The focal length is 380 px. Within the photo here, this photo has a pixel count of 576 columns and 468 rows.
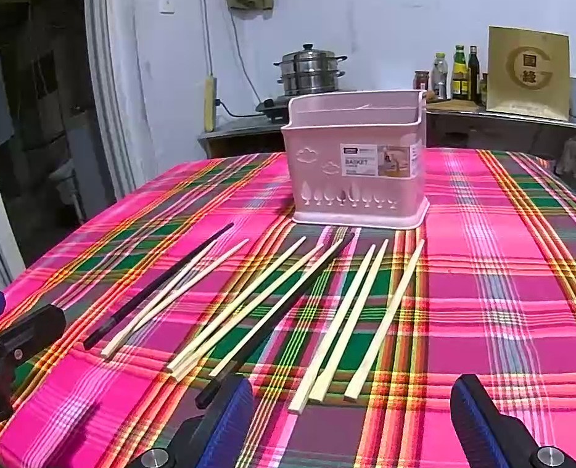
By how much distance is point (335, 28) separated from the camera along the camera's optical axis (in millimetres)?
1614

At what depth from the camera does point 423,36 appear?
1.47 meters

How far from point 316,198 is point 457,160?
1.135 feet

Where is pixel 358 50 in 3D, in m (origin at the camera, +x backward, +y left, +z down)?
(-1.619, -0.296, -0.874)

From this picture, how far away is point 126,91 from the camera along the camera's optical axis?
1.24 meters

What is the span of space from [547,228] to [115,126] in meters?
1.42

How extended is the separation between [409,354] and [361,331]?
38mm

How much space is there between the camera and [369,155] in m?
0.37

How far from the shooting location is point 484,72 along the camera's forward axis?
1.41 meters

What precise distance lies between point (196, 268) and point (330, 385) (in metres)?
0.21

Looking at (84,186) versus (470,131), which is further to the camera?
(84,186)

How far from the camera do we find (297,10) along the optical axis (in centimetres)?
164.4

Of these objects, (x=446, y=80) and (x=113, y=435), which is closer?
(x=113, y=435)

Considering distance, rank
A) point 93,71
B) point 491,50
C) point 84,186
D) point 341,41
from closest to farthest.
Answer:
1. point 491,50
2. point 93,71
3. point 341,41
4. point 84,186

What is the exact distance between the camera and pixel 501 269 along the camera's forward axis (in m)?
0.28

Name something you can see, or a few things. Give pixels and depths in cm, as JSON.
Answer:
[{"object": "pink utensil basket", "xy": [356, 167], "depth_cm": 38.0}, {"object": "plaid-covered table", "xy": [568, 317], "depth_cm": 21.1}, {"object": "gold box", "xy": [528, 73], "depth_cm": 99.9}, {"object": "black chopstick", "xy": [155, 286], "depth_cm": 35.0}]

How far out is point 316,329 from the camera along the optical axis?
25.7 cm

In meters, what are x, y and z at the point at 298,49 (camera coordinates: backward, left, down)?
(-1.725, -0.019, -0.915)
